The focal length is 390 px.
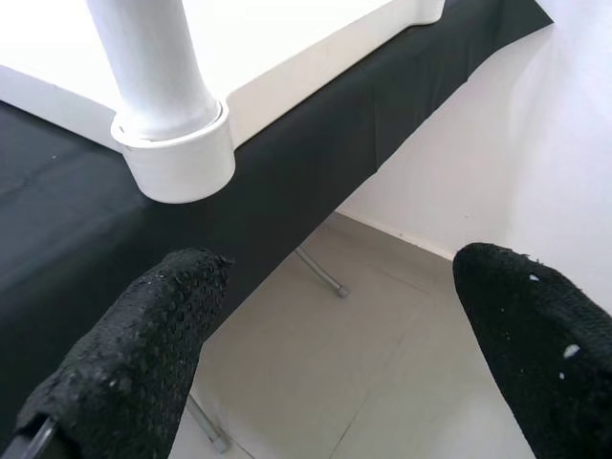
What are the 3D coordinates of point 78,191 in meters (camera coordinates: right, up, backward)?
(-0.129, 0.021, -0.218)

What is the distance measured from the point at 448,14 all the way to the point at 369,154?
191 millimetres

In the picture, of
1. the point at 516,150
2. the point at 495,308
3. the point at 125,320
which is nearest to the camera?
the point at 125,320

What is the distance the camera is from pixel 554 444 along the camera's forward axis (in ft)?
0.22

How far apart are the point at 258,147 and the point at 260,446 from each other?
71.5cm

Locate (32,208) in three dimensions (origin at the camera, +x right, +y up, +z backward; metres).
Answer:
(-0.150, 0.011, -0.212)

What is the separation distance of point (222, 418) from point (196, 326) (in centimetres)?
82.5

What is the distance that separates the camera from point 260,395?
32.31 inches

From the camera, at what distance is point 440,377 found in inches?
32.85

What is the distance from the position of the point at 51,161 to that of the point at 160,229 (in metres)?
0.10

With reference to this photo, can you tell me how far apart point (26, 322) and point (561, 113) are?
0.77 meters

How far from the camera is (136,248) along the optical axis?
0.671 ft

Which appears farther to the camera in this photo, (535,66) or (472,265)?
(535,66)

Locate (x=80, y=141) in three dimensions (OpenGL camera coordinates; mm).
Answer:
(-150, 58, -257)

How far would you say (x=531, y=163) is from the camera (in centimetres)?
73.8

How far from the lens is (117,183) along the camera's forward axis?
0.22 metres

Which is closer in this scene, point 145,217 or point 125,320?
point 125,320

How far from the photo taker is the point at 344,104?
30.7 centimetres

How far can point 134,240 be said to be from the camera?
202 mm

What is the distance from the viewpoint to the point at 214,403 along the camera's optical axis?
0.82 meters

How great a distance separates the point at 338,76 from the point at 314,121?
6.2 cm

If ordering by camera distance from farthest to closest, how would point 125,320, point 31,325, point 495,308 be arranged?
point 31,325, point 495,308, point 125,320

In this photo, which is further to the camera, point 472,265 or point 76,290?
point 76,290
